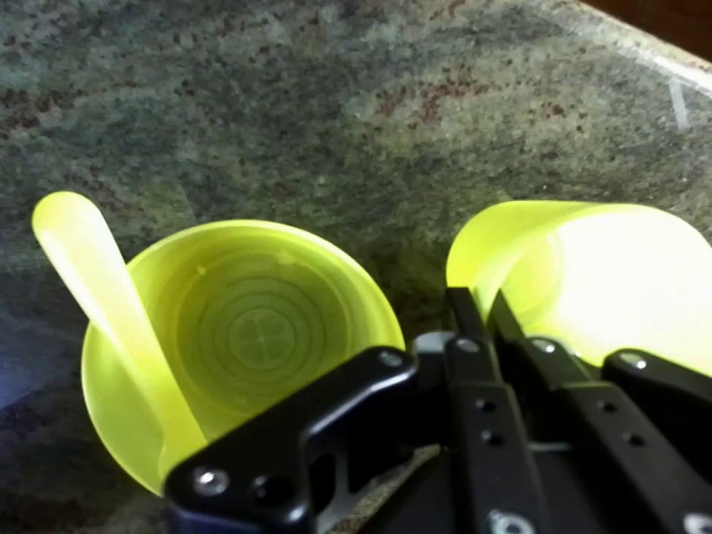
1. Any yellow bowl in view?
Yes
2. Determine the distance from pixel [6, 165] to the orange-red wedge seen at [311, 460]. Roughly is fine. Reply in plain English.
I don't see any orange-red wedge in this image.
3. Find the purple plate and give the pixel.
There isn't a purple plate in this view.
